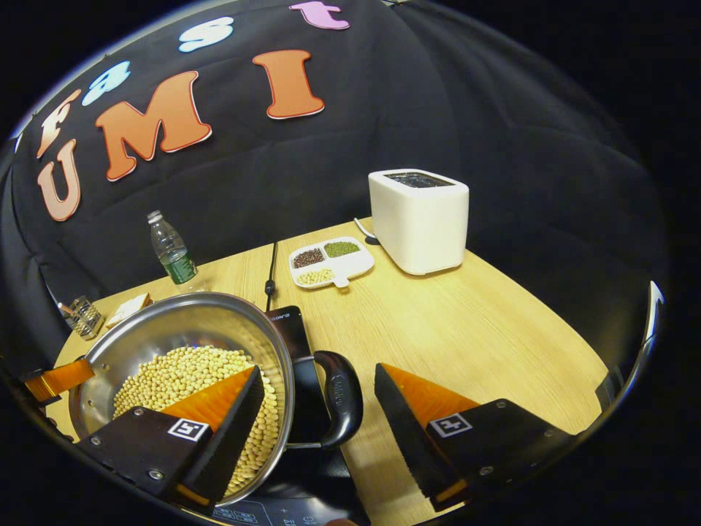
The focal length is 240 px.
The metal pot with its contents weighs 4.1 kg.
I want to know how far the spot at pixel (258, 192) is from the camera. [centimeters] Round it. 57 cm.
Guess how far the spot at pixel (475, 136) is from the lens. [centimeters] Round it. 62 cm.
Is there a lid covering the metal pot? No, the metal pot is uncovered.
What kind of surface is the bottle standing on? It is standing on a light wood-grain table.
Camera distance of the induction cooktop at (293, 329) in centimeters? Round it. 26 cm.
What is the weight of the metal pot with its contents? 4.1 kg
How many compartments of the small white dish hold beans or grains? Three compartments hold beans or grains.
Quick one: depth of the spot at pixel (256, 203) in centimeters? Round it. 59 cm.
